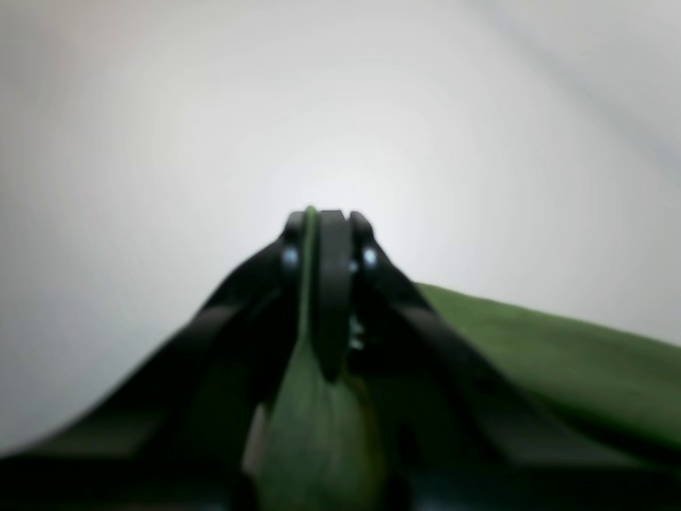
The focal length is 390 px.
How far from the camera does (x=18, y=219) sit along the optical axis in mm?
211

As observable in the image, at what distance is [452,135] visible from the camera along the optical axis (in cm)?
23.0

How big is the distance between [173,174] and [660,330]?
0.273 metres

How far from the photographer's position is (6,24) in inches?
9.78

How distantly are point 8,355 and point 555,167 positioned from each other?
315 mm

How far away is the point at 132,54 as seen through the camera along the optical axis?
9.56 inches

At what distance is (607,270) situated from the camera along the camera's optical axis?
0.210 metres

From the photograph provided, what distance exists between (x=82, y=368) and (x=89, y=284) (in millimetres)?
45

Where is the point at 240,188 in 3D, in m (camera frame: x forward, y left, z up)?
(0.219, 0.058, 0.038)

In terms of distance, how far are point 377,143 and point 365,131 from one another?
0.010m

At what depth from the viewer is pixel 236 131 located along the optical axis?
229 mm

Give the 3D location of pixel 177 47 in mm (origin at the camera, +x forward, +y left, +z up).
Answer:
(245, 106, 135)

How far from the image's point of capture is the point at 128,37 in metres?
0.247

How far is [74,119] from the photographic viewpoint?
22.9 cm

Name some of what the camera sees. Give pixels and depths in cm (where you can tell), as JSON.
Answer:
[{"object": "table", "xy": [140, 142], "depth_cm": 22.6}, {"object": "t-shirt", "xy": [601, 384]}]
